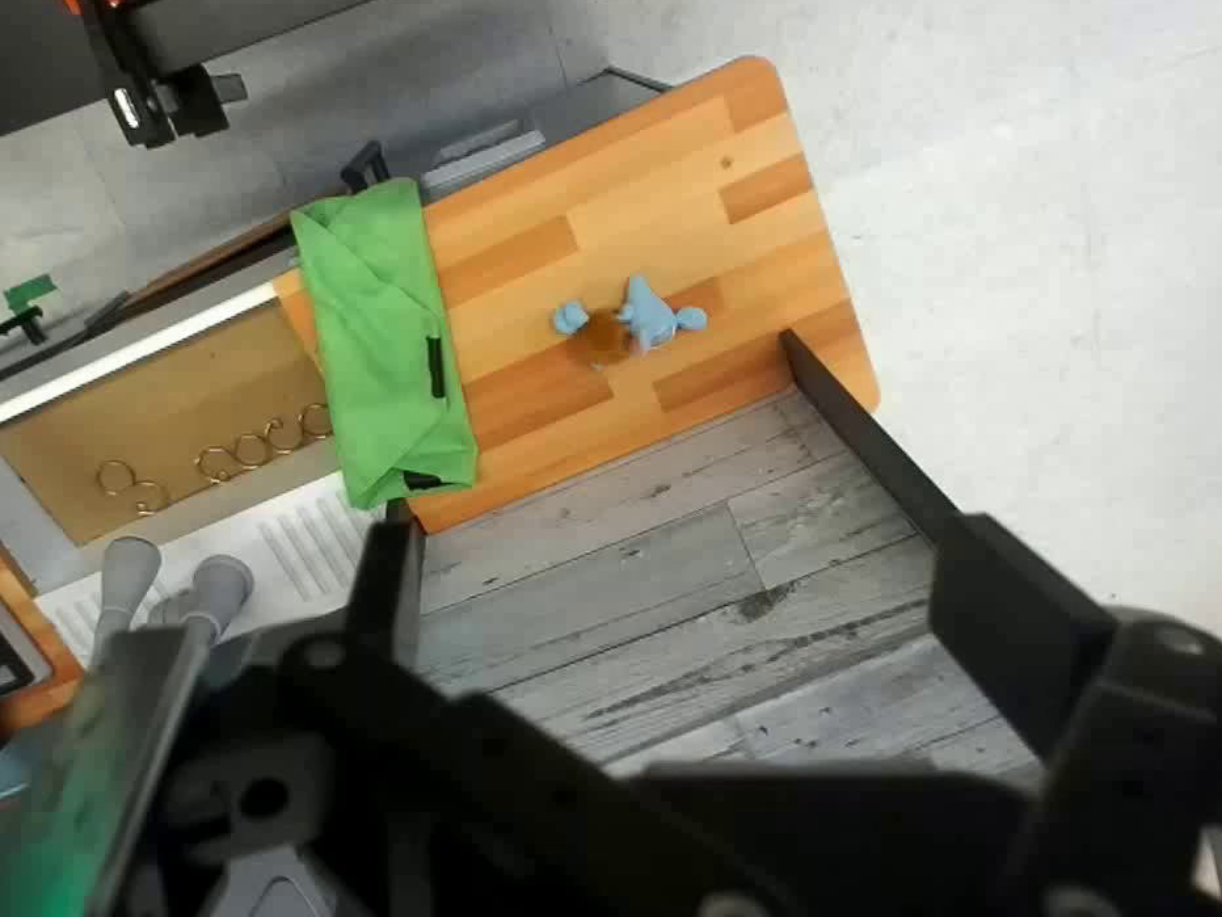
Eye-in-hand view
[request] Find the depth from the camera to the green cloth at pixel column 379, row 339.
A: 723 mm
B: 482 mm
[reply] A: 723 mm
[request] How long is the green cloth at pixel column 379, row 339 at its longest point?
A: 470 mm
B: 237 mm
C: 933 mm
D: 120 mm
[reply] B: 237 mm
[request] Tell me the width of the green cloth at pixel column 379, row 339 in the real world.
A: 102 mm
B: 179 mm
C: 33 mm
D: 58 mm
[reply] A: 102 mm
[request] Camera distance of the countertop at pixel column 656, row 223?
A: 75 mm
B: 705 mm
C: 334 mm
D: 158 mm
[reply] B: 705 mm
